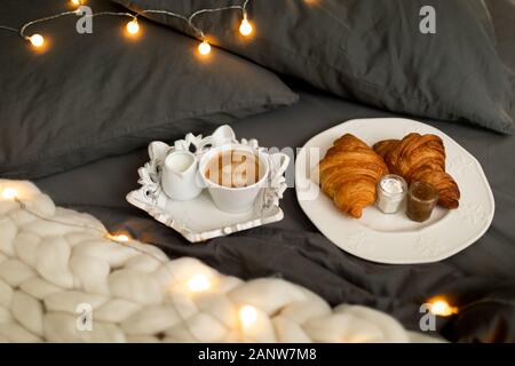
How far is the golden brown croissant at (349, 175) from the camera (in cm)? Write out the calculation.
Edges: (372, 149), (332, 202)
True size: about 11.7 cm
Size in the image = sqrt((372 - 332)^2 + (202 - 149)^2) = 66 px
Focal length: about 570 px
Distance from the camera = focal length * true size / size in the image = 570 * 11.7 / 66 = 101.0 cm
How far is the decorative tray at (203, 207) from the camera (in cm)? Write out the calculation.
Edges: (125, 199), (289, 159)
True size: about 29.2 cm
Size in the image = sqrt((289 - 125)^2 + (199 - 159)^2) = 169 px
Distance from the camera = focal length * true size / size in the image = 570 * 29.2 / 169 = 98.5 cm
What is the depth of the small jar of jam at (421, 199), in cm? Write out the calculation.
Edges: (420, 181), (420, 222)
True size: about 6.8 cm
Size in the image = 222 - 181 = 41 px
Distance from the camera = focal length * true size / size in the image = 570 * 6.8 / 41 = 94.5 cm
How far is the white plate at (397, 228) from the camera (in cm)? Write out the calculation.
Edges: (296, 195), (494, 196)
True size: about 33.7 cm
Size in the image = sqrt((494 - 296)^2 + (196 - 195)^2) = 198 px
Distance from the camera = focal length * true size / size in the image = 570 * 33.7 / 198 = 97.0 cm
